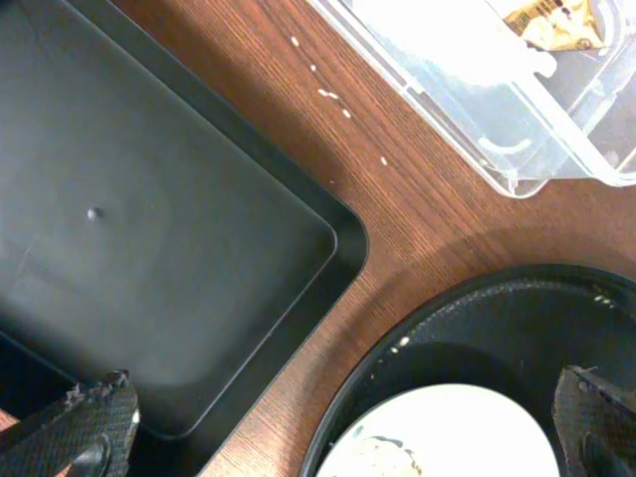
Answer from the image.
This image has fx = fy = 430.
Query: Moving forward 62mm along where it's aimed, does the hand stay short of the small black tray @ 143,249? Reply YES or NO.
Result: YES
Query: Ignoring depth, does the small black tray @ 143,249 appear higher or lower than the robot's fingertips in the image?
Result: higher
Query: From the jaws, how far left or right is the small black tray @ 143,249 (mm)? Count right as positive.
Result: -121
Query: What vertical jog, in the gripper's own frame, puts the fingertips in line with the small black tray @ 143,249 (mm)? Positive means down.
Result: 45
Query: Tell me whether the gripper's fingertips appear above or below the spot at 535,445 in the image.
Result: above
